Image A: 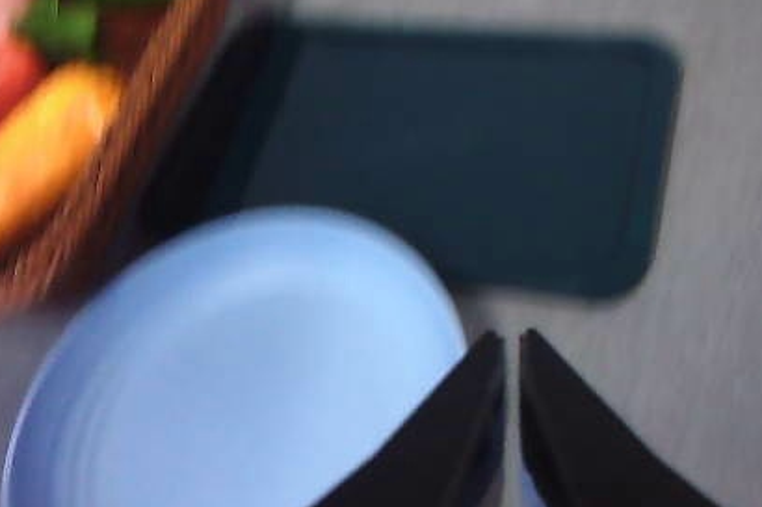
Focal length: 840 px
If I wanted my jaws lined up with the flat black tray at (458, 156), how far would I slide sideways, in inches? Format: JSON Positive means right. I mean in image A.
{"right_in": -1.0}

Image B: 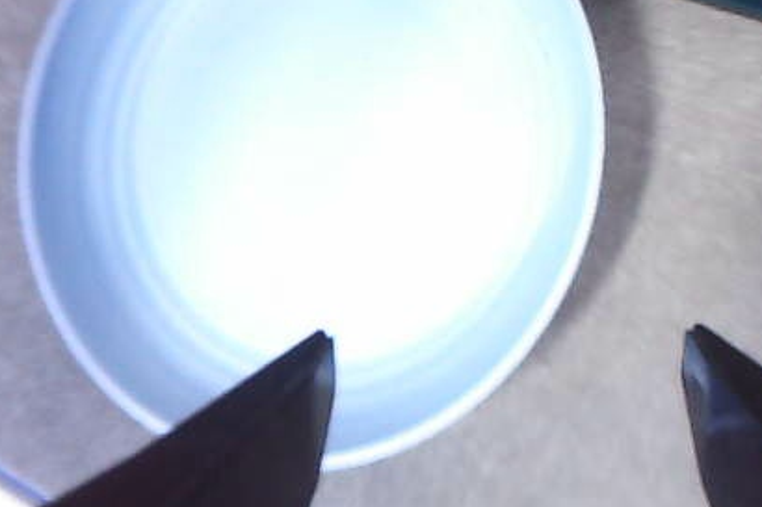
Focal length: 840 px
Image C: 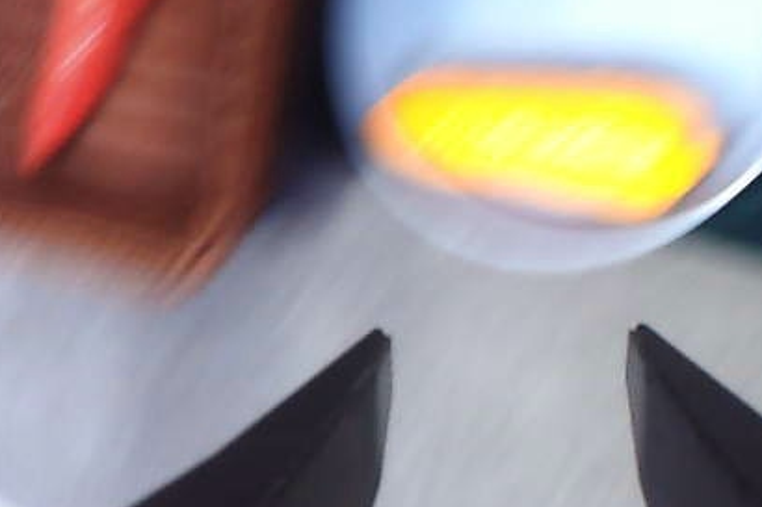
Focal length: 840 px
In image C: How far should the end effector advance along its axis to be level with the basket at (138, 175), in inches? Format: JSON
{"value_in": 11.2}

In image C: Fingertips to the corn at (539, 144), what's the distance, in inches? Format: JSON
{"value_in": 7.3}

